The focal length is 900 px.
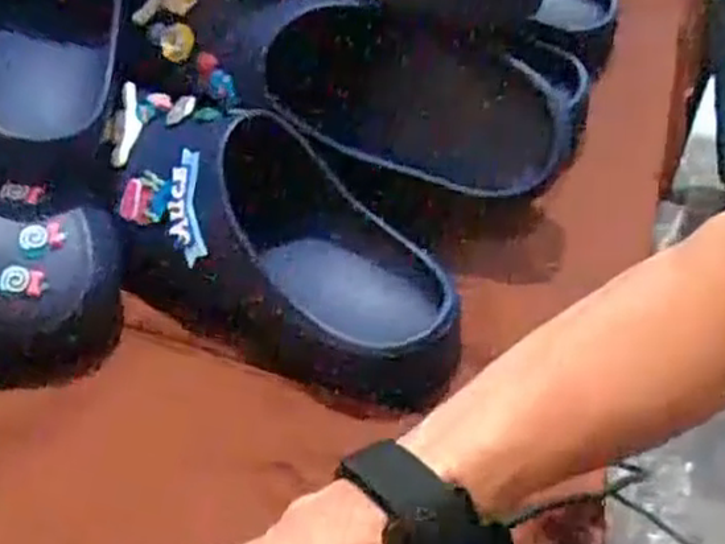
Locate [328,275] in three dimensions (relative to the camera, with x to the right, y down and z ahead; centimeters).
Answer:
(-2.1, 0.1, 52.4)

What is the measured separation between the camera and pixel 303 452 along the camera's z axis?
1.607 ft

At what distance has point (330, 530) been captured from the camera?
0.333 meters

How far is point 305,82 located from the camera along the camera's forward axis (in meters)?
0.544

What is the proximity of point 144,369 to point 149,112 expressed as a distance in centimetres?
16.9

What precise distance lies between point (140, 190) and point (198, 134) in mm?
50

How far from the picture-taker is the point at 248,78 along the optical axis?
0.549 meters

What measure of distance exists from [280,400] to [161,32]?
0.815 ft

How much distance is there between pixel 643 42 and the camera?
83.3cm

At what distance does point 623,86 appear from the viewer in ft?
2.807

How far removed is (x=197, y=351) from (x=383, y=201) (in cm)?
13.9

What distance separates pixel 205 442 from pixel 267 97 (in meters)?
0.212

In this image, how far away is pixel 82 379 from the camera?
19.47 inches

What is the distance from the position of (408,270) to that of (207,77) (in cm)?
17.4

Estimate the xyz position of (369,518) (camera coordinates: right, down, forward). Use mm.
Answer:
(2, 86, 330)

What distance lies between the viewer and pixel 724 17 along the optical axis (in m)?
1.136

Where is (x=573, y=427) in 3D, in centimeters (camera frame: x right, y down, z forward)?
(7.7, 5.6, 34.0)

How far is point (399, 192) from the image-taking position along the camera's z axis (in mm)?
539
